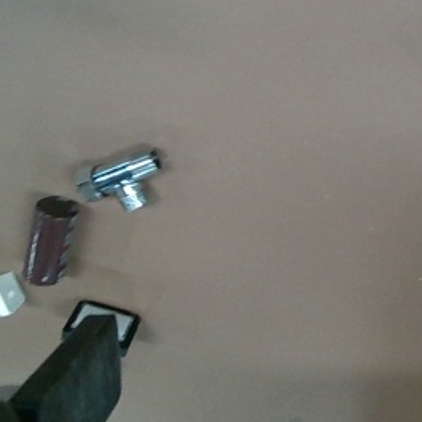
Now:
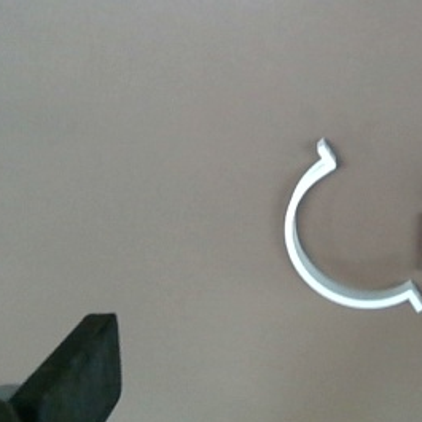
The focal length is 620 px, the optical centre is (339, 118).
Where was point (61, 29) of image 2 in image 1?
out of view
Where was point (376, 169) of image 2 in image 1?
out of view
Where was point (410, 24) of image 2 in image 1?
out of view
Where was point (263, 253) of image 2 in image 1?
out of view
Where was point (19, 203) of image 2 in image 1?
out of view
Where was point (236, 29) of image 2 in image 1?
out of view
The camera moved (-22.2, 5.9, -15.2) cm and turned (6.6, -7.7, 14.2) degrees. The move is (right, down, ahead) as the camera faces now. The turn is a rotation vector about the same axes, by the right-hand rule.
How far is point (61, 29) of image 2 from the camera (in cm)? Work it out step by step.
In image 1: out of view, so can't triangulate
Depth by eye ≈ 61.5 cm
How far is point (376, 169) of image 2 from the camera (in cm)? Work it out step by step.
In image 1: out of view, so can't triangulate
Depth by eye ≈ 62.2 cm
